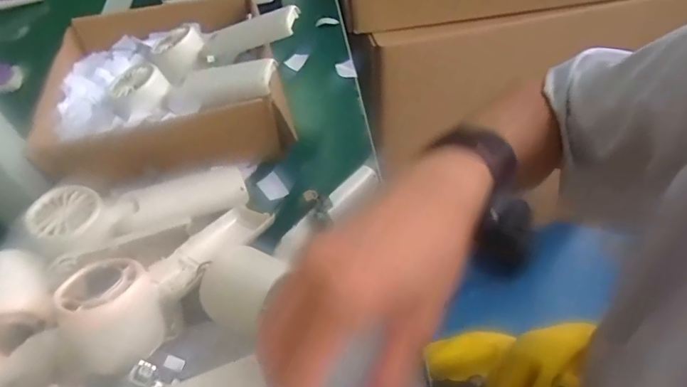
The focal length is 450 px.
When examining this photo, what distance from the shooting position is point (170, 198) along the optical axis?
0.378 metres

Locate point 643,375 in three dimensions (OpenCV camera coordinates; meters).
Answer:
(0.181, 0.110, 0.271)

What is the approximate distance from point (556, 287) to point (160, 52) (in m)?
0.456

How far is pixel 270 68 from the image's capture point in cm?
40.8

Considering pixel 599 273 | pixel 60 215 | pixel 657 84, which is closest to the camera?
pixel 657 84

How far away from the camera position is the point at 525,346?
0.384 m

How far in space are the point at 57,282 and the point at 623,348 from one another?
1.267ft

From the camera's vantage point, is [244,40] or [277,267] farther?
[244,40]

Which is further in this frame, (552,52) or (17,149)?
(552,52)

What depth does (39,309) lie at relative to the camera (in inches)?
12.38

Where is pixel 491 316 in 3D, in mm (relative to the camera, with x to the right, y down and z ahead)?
(150, 125, 460)

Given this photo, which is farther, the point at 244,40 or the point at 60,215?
the point at 244,40

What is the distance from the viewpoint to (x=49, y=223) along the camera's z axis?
0.340 m

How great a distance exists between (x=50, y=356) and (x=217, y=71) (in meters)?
0.259

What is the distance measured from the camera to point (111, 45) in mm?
506

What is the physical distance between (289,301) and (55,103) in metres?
0.362

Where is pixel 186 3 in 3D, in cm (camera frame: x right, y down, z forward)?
(-17.5, -21.2, 50.3)

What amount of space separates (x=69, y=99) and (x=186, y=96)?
4.72 inches

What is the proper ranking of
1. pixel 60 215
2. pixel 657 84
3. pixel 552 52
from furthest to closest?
1. pixel 552 52
2. pixel 60 215
3. pixel 657 84

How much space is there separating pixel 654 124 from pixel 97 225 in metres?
0.394

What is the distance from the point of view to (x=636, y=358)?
276 mm

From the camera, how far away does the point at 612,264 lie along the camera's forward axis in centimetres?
39.9

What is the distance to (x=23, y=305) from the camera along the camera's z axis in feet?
1.021
